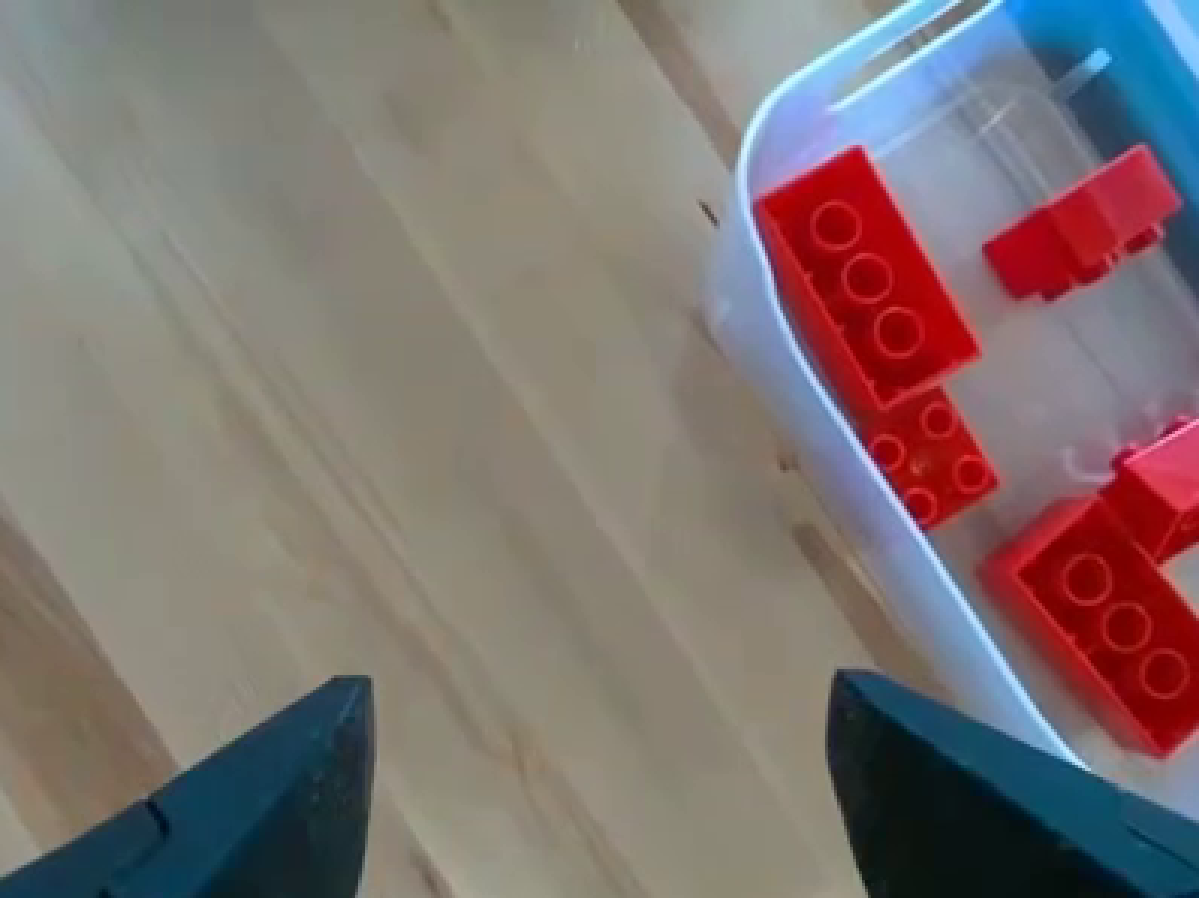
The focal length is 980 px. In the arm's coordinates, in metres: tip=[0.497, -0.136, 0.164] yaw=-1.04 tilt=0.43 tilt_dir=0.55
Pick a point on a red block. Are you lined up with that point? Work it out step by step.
Red block: at (878, 317)
Where the gripper would land: (560, 658)
Error right in the picture ≈ 0.081 m
Error up in the picture ≈ 0.089 m
Picture right, in the arm's axes = (cos(yaw), sin(yaw)) = (cos(-1.04), sin(-1.04)) = (0.506, -0.862)
Picture up, in the arm's axes = (-sin(yaw), cos(yaw)) = (0.862, 0.506)
Move = error right * picture right + error up * picture up = 0.081 * (0.506, -0.862) + 0.089 * (0.862, 0.506) = (0.118, -0.025) m
Goal = tip + move = (0.497, -0.136) + (0.118, -0.025) = (0.615, -0.161) m
Distance to move = sqrt(0.118^2 + (-0.025)^2) = 0.121 m
Lined up (within 0.02 m)? 0.121 >= 0.02, so no
